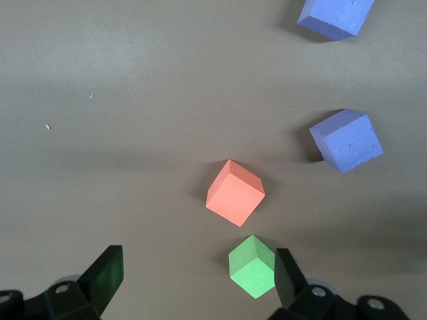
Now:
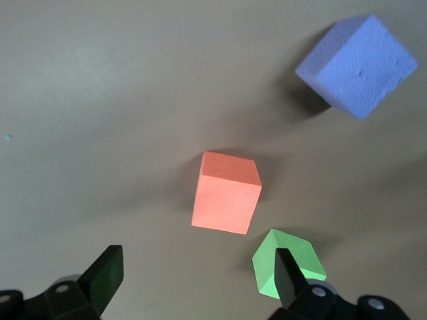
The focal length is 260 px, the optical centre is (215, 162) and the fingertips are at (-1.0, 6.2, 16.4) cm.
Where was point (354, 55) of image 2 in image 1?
[350, 133]
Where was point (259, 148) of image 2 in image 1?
[266, 171]
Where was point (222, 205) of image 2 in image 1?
[233, 199]
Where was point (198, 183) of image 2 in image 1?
[217, 179]
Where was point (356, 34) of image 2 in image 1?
[355, 121]
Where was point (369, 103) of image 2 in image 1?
[350, 164]
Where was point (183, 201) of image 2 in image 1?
[198, 190]
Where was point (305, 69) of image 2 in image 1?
[317, 129]
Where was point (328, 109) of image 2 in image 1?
[322, 161]
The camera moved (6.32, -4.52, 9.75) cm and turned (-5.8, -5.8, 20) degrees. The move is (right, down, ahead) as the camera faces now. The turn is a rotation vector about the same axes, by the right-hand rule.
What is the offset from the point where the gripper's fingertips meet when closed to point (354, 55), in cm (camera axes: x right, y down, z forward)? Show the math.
Same point in image 1: (350, 133)
Lens distortion: small
Without the rotation = (350, 133) rotated by (5.8, 5.8, -20) degrees = (364, 50)
Disparity in x = 364 - 354 = 10 px
Pixels from centre = 364 - 215 = 149 px
Depth = (focal length × move right - pixels from centre × move ahead) / disparity = (260 × 6.32 - 149 × 9.75) / 10 = (1643.2 - 1452.75) / 10 = 190.45 / 10 = 19.0 cm
Right of the camera ≈ 10.3 cm
Down from the camera ≈ -8.0 cm
Offset = (right, down, depth) - fingertips = (10.3, -8.0, 19.0) - (-1.0, 6.2, 16.4) = (11.3, -14.2, 2.6) cm
Between the fingers? no
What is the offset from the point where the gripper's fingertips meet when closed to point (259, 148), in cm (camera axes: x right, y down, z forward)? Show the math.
Same point in image 1: (266, 171)
Lens distortion: small
Without the rotation = (266, 171) rotated by (5.8, 5.8, -20) degrees = (289, 122)
Disparity in x = 289 - 259 = 30 px
Pixels from centre = 289 - 215 = 74 px
Depth = (focal length × move right - pixels from centre × move ahead) / disparity = (260 × 6.32 - 74 × 9.75) / 30 = (1643.2 - 721.5) / 30 = 921.7 / 30 = 30.7 cm
Right of the camera = (x - centre x) × depth / focal length = (259 - 215) × 30.7 / 260 = 5.2 cm
Down from the camera = (y - centre y) × depth / focal length = (148 - 162) × 30.7 / 260 = -1.7 cm
Offset = (right, down, depth) - fingertips = (5.2, -1.7, 30.7) - (-1.0, 6.2, 16.4) = (6.2, -7.9, 14.3) cm
Between the fingers? no
